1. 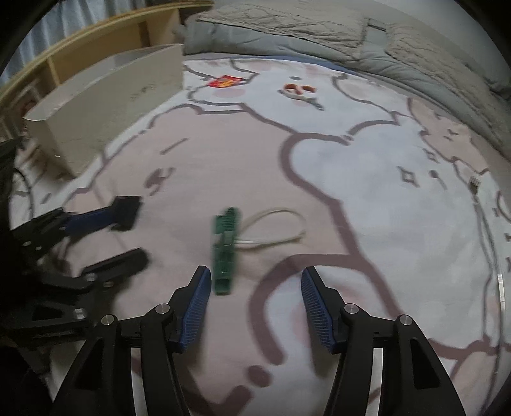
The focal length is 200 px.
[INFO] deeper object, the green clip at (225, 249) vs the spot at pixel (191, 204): the spot at pixel (191, 204)
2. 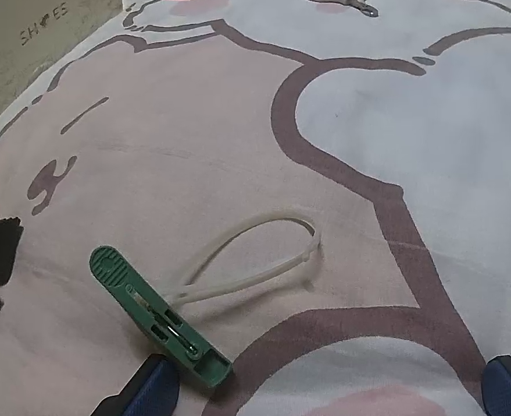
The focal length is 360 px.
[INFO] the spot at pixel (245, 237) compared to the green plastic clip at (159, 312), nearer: the green plastic clip at (159, 312)
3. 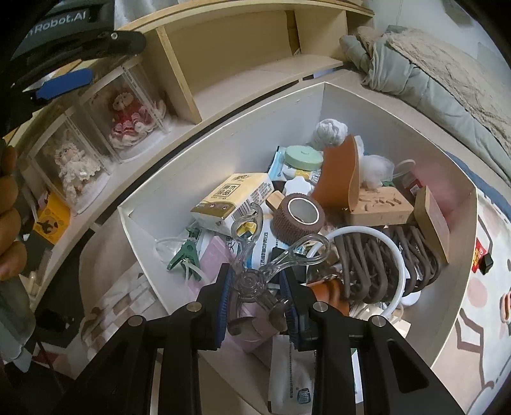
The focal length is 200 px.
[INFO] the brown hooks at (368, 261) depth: 12.7 centimeters
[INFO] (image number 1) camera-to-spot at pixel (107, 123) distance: 21.1 centimeters
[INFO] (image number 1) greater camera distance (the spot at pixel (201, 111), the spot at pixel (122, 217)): the spot at pixel (201, 111)
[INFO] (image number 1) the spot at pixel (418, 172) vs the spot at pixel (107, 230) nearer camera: the spot at pixel (107, 230)
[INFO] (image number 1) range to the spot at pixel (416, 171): 16.9 centimeters
